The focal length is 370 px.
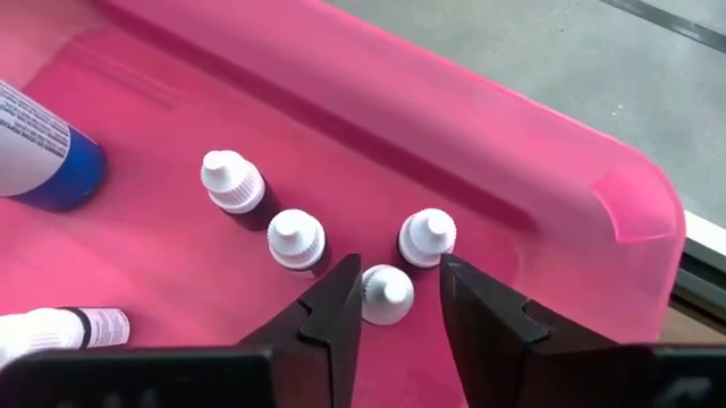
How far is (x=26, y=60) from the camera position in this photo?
17.1cm

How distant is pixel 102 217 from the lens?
0.494 feet

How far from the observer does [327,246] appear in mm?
133

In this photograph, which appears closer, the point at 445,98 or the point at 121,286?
the point at 445,98

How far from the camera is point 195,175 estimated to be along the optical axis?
15.6cm

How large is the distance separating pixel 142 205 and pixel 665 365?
171mm

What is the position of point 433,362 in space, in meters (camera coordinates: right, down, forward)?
(0.024, 0.058, 0.135)

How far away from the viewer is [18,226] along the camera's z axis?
149 mm

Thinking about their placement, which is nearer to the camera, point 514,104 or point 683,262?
point 514,104

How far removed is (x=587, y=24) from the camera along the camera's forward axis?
47.70 inches

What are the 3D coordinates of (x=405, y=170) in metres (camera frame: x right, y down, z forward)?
(0.015, -0.014, 0.153)

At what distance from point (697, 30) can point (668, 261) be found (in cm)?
161.5

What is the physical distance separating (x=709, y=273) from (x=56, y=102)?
27.8cm

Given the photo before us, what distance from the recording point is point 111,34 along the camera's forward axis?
0.575 feet

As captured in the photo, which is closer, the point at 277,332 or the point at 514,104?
the point at 277,332

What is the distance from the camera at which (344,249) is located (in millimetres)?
147

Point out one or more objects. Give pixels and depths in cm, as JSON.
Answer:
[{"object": "small white-capped bottle", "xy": [387, 294], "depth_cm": 10.3}]

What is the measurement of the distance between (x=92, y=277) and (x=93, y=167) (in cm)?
4.4
